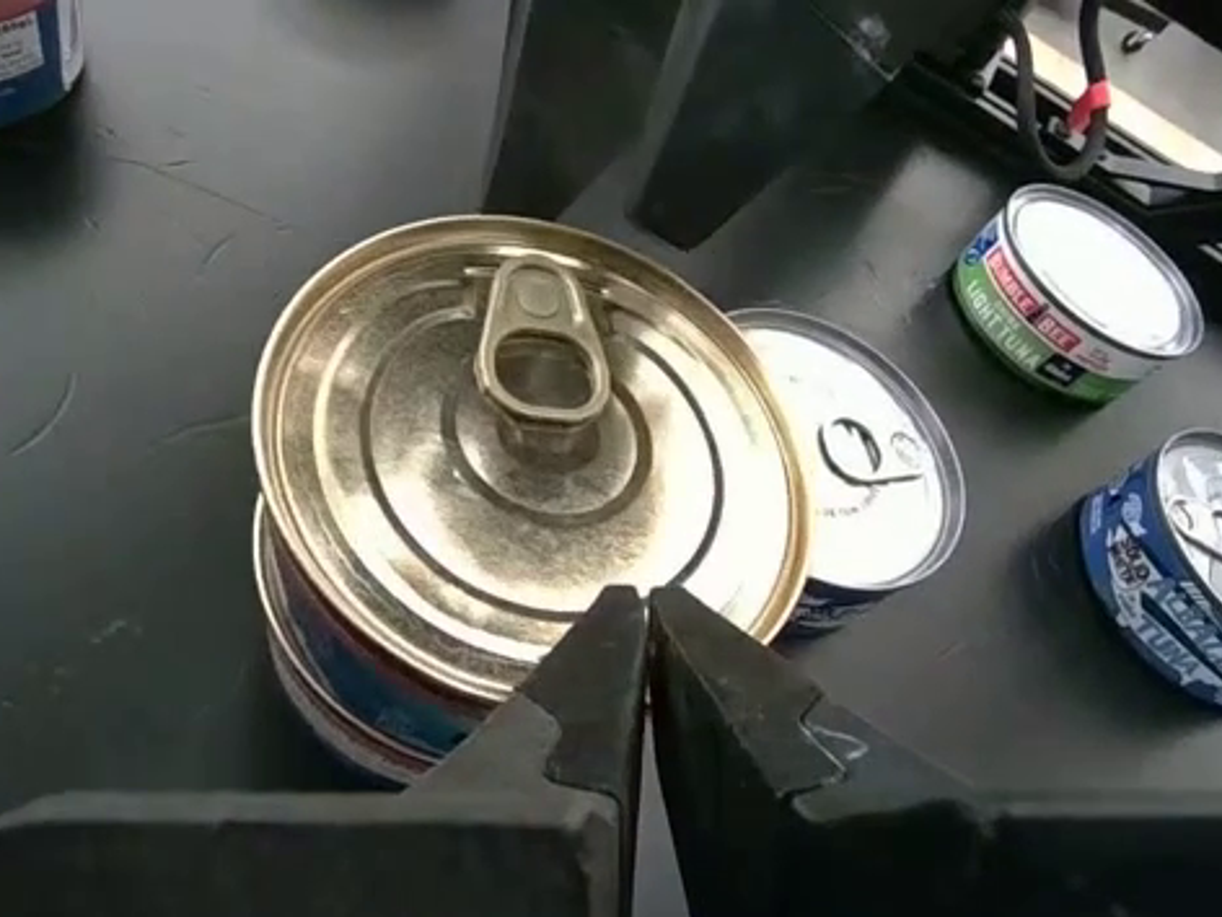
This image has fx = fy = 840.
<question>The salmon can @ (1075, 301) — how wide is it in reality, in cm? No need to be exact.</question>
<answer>8cm</answer>
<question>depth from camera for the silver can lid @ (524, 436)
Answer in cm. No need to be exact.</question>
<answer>13cm</answer>
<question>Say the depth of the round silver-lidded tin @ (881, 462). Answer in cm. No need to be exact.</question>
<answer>22cm</answer>
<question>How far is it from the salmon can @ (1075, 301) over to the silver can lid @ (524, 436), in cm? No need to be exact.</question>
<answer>25cm</answer>
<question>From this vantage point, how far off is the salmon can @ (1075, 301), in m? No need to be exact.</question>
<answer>0.29m</answer>
